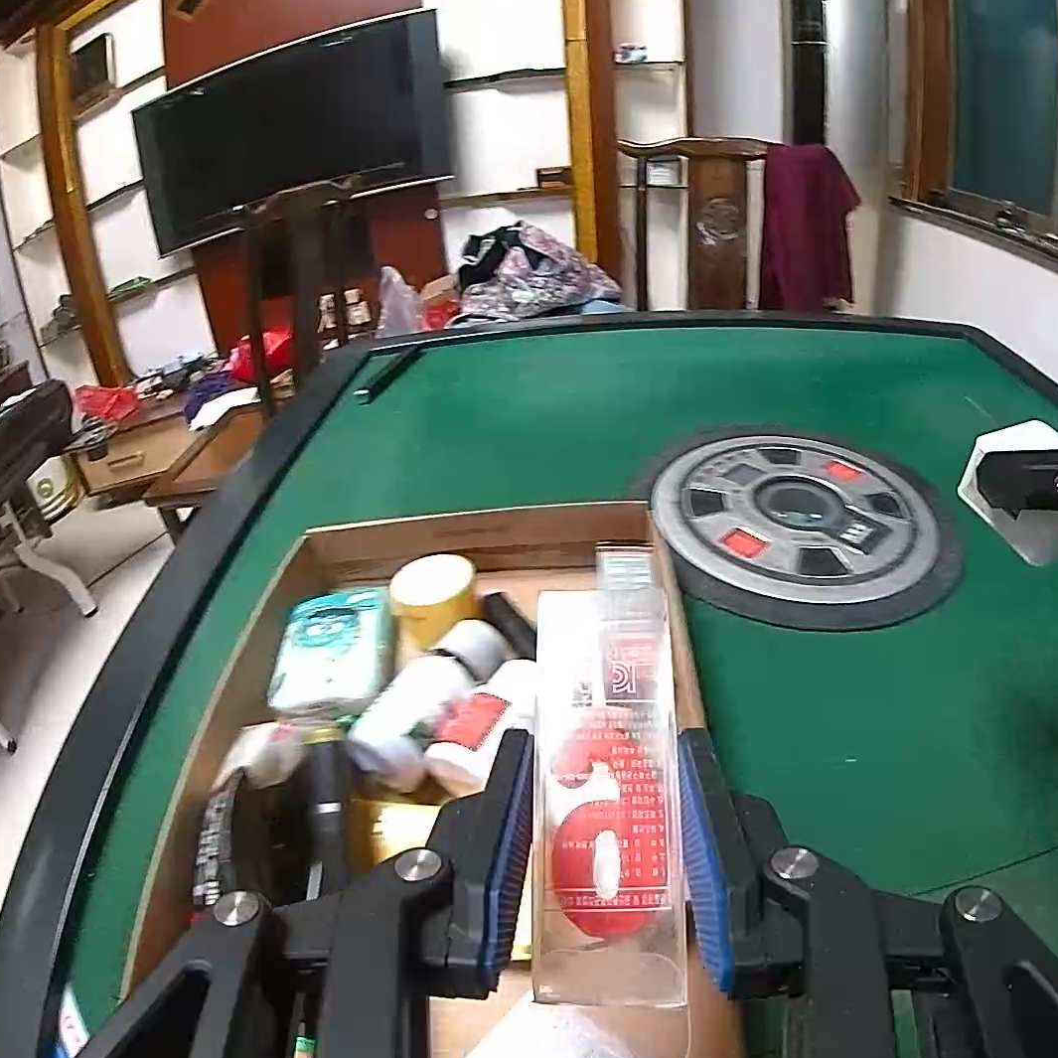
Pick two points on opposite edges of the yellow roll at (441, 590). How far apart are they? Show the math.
Real size ≈ 4.4 cm
Endpoints: (398, 620), (474, 569)
Size in pixels = √((474 - 398)² + (620 - 569)²) = 92 px
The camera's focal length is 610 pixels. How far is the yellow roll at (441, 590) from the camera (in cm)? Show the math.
Depth = focal length · real size / size in pixels = 610 · 4.4 / 92 = 29.2 cm
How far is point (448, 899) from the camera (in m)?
0.073
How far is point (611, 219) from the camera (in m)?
1.909
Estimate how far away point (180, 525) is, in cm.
111.4
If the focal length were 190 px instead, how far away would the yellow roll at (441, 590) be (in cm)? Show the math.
Depth = focal length · real size / size in pixels = 190 · 4.4 / 92 = 9.1 cm
